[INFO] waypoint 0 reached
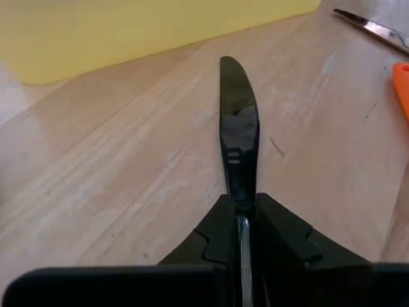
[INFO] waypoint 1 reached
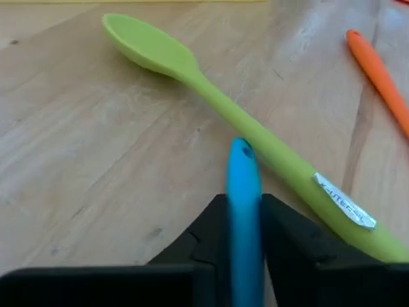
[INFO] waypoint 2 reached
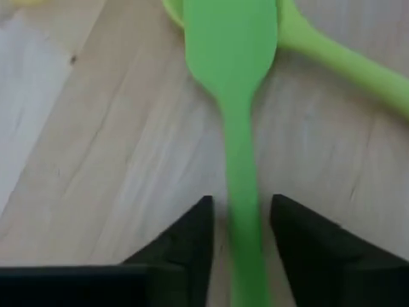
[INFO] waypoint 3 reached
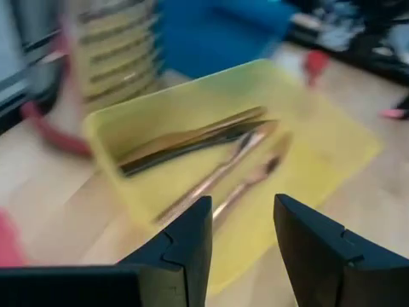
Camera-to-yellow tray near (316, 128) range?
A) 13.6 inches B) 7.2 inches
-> A
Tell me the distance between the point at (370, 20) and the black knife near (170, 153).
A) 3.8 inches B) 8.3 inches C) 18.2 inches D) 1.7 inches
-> C
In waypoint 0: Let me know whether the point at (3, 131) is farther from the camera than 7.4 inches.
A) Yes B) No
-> B
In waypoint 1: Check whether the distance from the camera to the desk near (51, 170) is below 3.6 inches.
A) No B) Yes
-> A
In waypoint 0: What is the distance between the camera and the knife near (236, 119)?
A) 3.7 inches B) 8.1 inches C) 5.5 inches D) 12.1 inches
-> C
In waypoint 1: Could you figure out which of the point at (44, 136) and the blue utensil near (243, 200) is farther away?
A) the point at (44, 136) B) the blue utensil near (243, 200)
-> A
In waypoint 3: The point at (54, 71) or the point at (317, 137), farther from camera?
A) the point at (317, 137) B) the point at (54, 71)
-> A
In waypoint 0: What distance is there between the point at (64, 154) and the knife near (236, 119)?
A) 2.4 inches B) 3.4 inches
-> B
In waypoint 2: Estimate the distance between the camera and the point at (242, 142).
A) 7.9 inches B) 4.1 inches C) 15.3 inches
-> B
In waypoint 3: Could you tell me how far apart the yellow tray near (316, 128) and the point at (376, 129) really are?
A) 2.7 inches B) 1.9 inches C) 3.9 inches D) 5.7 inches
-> D
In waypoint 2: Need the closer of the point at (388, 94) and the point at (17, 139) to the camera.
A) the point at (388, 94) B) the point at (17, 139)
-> A
